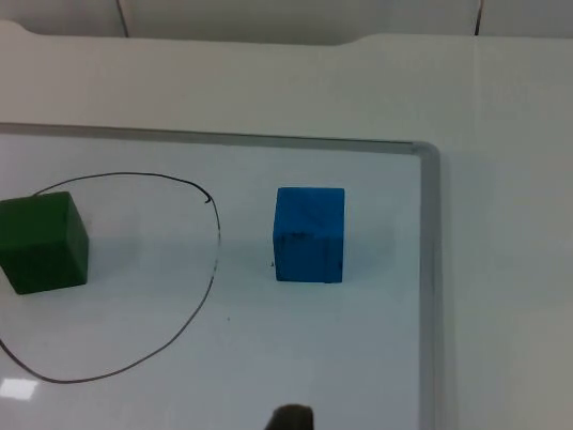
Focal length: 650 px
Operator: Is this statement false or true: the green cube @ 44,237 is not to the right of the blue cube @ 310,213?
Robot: true
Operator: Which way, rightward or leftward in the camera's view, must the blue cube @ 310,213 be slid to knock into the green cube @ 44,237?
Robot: leftward
